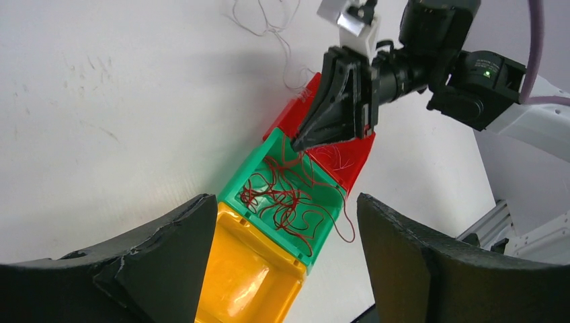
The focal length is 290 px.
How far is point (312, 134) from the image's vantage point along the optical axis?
1.184 feet

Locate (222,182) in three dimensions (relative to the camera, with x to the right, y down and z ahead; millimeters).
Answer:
(-94, 25, 415)

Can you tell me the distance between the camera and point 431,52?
0.333m

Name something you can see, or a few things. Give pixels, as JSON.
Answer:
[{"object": "pale wire", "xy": [272, 29]}]

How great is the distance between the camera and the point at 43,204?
30.9 cm

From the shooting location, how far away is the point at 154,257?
8.2 centimetres

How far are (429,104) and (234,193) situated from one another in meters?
0.257

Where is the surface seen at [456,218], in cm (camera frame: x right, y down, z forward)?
(40.2, 12.9, 69.4)

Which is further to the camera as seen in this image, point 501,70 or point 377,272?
point 501,70

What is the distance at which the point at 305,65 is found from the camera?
1.726ft

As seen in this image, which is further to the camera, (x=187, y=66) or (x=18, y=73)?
(x=187, y=66)

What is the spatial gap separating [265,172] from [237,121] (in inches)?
3.44

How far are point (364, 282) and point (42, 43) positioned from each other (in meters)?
0.577

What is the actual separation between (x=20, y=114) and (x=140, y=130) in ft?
0.386

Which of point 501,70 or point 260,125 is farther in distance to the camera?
point 260,125

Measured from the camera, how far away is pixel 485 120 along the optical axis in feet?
1.109

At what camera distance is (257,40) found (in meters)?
0.482

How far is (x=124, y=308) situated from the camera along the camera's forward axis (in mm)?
68
